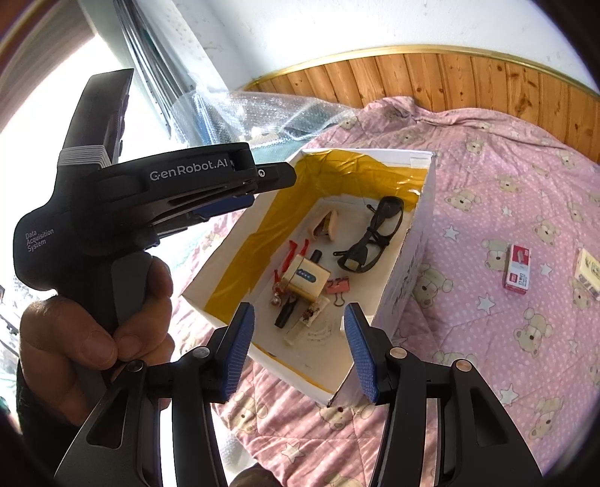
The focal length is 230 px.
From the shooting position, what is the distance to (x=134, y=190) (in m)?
0.08

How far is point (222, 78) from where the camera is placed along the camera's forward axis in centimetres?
68.6

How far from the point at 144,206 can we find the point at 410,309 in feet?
0.93

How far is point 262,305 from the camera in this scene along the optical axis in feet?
1.11

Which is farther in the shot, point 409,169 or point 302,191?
point 302,191

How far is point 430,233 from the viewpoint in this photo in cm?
30.2

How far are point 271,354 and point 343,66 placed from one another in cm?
75.0

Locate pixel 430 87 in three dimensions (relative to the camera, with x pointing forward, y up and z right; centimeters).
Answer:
(41.5, 41.7, 34.4)

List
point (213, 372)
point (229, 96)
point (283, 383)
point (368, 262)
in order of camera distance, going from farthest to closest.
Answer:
point (229, 96) > point (368, 262) > point (283, 383) > point (213, 372)

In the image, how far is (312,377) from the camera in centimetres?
25.1

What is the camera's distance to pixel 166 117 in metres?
0.75

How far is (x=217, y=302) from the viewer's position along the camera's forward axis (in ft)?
0.99

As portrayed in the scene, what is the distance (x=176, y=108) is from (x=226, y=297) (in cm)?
87.8

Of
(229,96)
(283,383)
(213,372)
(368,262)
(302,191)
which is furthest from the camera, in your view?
(229,96)

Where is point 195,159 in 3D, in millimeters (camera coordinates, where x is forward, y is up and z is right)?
(97, 43, -49)

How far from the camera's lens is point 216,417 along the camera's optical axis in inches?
9.84

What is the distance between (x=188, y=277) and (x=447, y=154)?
623mm

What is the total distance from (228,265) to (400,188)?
0.901 ft

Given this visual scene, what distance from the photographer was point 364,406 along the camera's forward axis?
0.20 m

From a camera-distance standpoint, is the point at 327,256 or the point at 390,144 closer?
the point at 327,256

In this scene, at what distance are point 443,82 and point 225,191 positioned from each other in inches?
24.34

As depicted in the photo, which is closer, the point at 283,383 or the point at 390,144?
the point at 283,383

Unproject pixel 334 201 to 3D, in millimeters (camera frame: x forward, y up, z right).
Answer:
(405, 84, 66)
